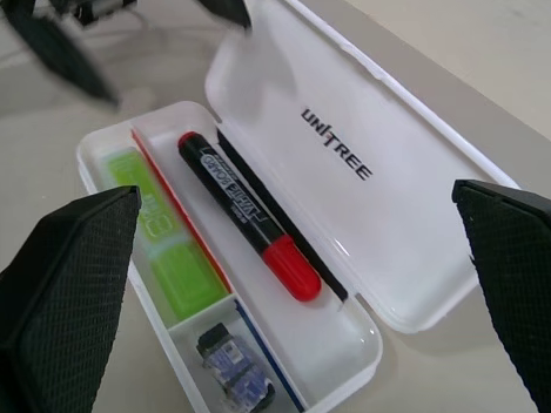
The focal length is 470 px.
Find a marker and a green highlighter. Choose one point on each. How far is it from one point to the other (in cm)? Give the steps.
Marker: pixel (271, 243), depth ≈ 23.8 cm
Green highlighter: pixel (186, 273), depth ≈ 22.6 cm
Difference across the image ≈ 4.4 cm
Depth difference = 23.8 - 22.6 = 1.2 cm
Distance = √(difference across the image² + depth difference²) = √(4.4² + 1.2²) = 4.6 cm
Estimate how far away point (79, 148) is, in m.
0.280
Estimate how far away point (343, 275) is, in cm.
23.2
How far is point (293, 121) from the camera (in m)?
0.267
